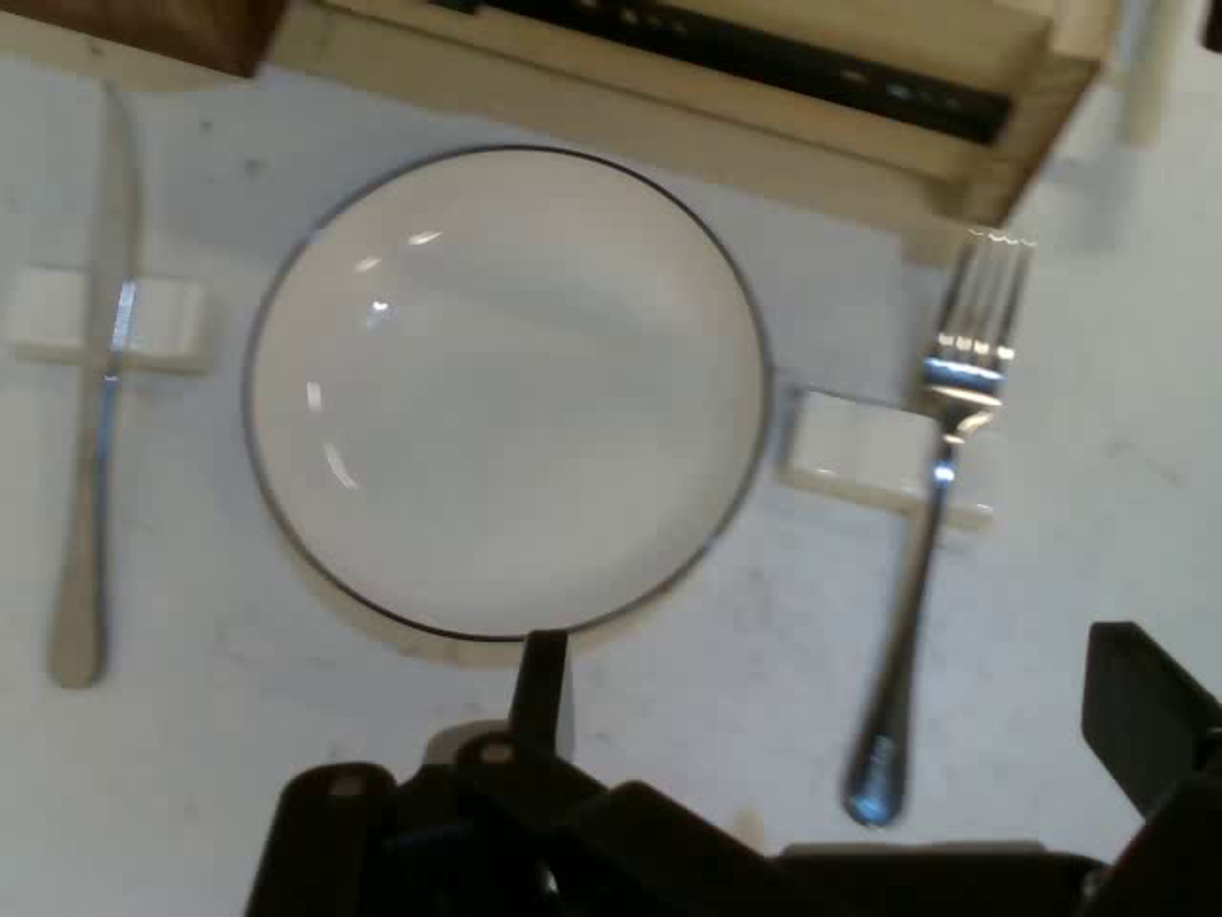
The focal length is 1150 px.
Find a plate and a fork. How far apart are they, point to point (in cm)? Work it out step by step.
Plate: at (506, 392), depth: about 43.0 cm
Fork: at (934, 518), depth: about 40.7 cm
Offset in the image plane: about 15.9 cm
Depth offset = 43.0 - 40.7 = 2.3 cm
Total distance = sqrt(offset in the image plane^2 + depth offset^2) = sqrt(15.9^2 + 2.3^2) = 16.1 cm
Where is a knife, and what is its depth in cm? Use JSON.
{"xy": [96, 402], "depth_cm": 43.6}
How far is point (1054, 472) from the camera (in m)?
0.417
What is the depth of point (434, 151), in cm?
46.4
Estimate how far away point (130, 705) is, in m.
0.404
